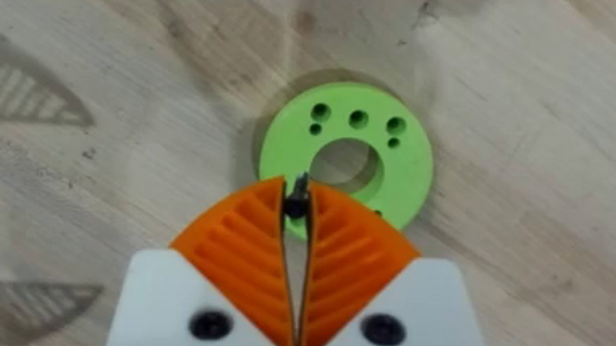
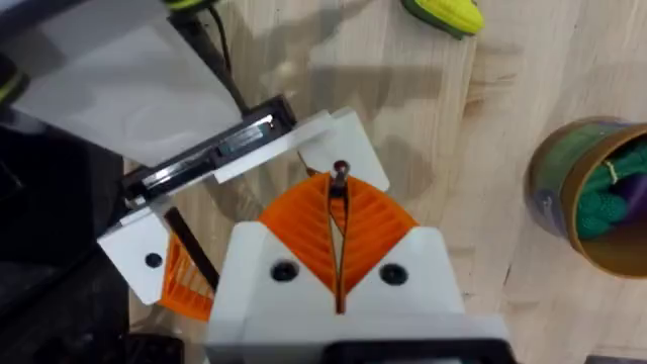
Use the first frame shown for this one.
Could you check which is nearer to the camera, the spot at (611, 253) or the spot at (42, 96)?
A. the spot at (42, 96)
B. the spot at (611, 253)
A

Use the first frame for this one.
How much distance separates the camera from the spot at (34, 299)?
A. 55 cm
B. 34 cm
B

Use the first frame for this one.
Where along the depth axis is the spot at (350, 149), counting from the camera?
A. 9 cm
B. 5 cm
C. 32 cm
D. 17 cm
C

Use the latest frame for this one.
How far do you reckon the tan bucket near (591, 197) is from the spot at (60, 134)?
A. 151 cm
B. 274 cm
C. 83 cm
A

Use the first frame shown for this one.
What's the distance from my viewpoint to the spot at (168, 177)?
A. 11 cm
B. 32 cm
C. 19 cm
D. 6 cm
B

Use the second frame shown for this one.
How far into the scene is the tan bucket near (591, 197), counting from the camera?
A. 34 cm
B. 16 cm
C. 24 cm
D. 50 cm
A

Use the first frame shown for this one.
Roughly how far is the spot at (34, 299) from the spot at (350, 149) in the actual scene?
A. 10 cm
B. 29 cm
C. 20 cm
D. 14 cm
C

